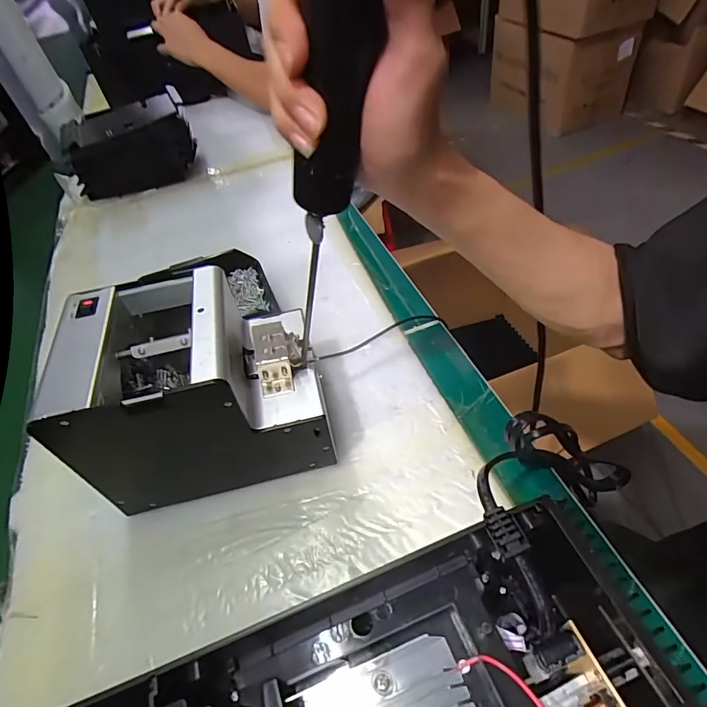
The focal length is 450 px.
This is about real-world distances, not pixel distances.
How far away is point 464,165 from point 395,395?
0.779 ft

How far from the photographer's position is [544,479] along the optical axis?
1.211 feet

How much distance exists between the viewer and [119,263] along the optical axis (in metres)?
0.659

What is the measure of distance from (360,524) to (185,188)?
63.5cm

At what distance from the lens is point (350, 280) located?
550mm

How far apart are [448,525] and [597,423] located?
627mm

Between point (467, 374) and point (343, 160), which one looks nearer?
point (343, 160)

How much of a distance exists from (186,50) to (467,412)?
967 mm

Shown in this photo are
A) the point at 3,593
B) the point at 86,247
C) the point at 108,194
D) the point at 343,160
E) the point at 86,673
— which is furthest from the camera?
the point at 108,194

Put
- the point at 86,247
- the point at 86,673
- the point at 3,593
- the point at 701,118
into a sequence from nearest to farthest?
the point at 86,673 → the point at 3,593 → the point at 86,247 → the point at 701,118

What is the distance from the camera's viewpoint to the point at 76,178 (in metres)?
0.732

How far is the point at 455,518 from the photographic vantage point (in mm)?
343

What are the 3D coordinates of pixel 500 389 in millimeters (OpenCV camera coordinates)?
(264, 64, 805)

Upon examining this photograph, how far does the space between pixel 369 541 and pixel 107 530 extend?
218mm

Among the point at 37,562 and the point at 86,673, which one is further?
the point at 37,562

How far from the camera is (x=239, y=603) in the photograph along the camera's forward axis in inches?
12.68

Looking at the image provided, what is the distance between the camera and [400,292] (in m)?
0.539

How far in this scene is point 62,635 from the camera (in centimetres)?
32.0

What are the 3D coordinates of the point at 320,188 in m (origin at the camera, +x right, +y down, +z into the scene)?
(-0.017, -0.086, 0.234)

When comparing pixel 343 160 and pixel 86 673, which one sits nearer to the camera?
pixel 343 160

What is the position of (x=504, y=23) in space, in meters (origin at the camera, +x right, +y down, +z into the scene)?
(0.654, -1.432, 1.937)

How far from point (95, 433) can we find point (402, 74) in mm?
271

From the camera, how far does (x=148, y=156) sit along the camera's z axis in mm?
738
